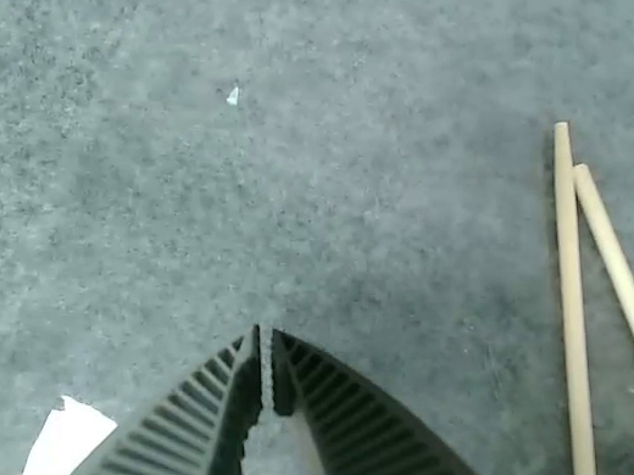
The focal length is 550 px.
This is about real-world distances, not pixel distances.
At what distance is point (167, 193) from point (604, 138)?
0.144 m

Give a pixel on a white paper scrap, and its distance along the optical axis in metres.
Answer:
(61,445), 0.164 metres

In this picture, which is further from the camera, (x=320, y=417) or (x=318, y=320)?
(x=318, y=320)

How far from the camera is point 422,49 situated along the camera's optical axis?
188mm

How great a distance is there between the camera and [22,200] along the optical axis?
0.574 feet

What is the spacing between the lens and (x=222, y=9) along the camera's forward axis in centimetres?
18.8

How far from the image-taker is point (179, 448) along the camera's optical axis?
0.289 ft

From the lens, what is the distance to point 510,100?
18.7cm

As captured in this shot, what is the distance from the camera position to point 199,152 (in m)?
0.180

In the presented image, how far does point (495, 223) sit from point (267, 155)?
0.077m

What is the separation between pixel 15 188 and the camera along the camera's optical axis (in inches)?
6.91

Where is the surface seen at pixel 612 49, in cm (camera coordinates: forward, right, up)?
(19.1, 10.0, 6.3)

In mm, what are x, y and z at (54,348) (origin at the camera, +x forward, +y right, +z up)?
(168, -81, -35)

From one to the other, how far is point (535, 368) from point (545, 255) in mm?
36

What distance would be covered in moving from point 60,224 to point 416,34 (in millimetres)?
133

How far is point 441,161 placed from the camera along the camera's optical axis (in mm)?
183

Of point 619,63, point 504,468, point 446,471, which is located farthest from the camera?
point 619,63
